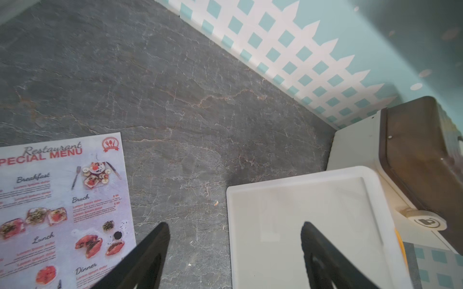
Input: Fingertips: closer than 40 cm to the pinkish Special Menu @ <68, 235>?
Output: Yes.
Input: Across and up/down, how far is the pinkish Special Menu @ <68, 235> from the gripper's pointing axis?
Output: Left 20.2 cm / down 9.9 cm.
